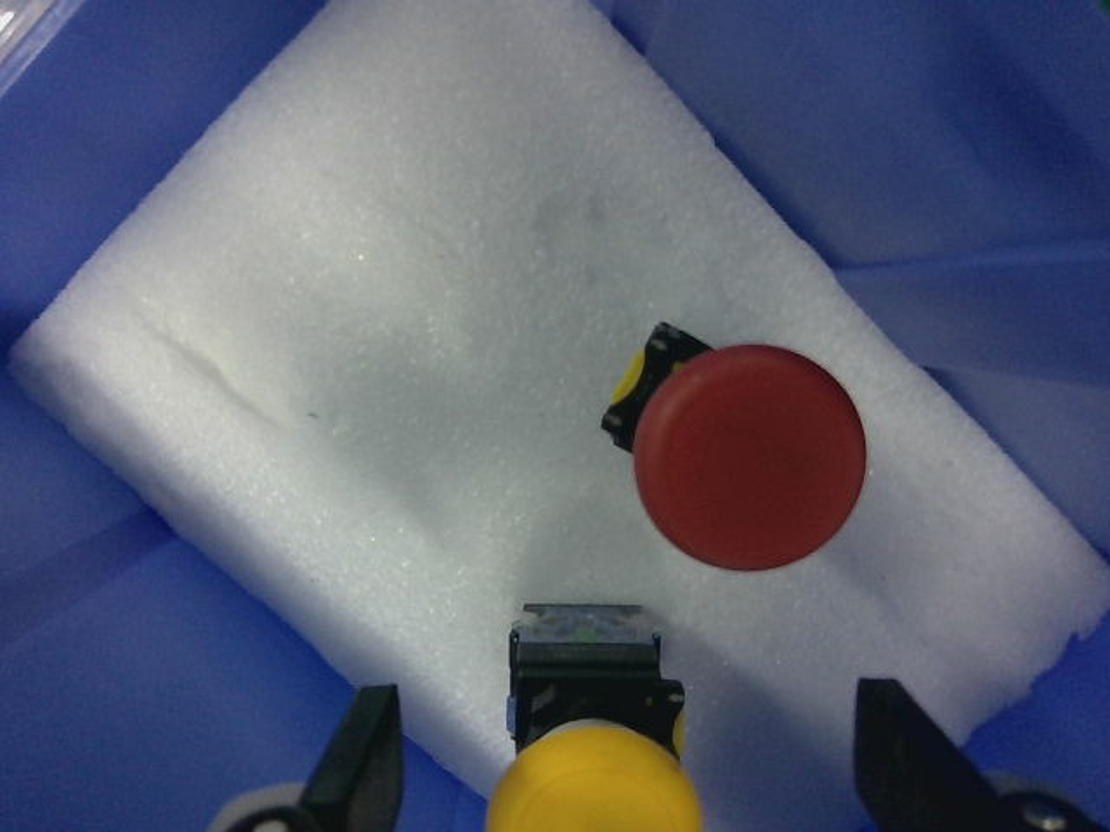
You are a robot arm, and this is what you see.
For the red button at 750,449, the width is 3.7cm.
The 3D distance between the yellow cap at 599,779 and the red button at 750,449 comes to 6.2cm.
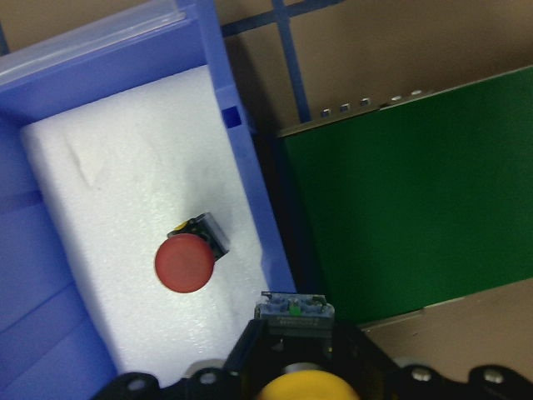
For the red cap at 184,257, the width is 3.6cm.
The 3D distance between the red cap at 184,257 and the yellow cap at 304,385 comes to 13.8cm.
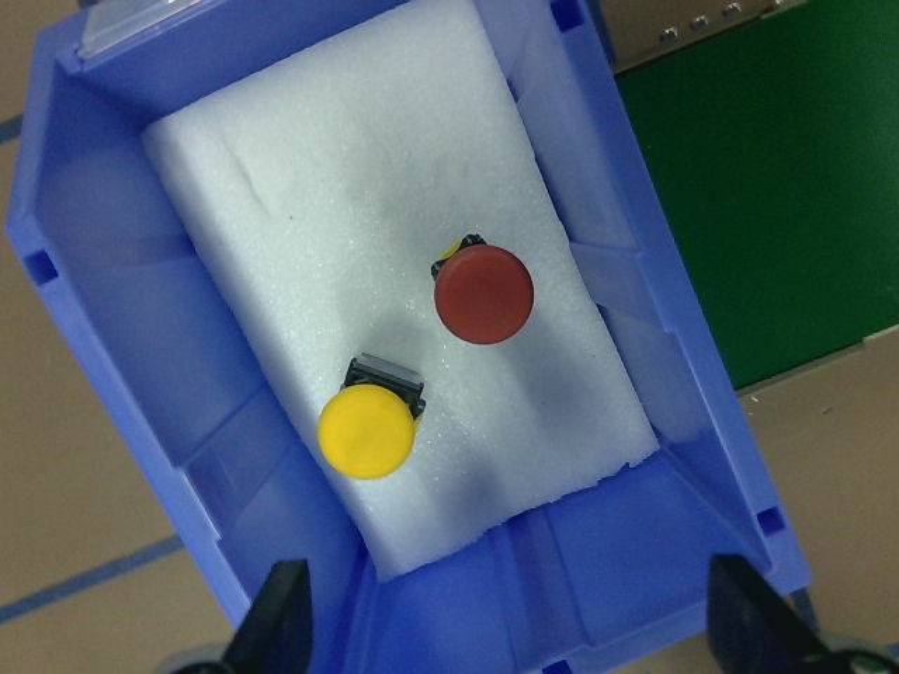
For the yellow button at 367,427, the width is 3.8cm.
The 3D distance between the yellow button at 367,427 and the red button at 485,288 comes to 7.2cm.
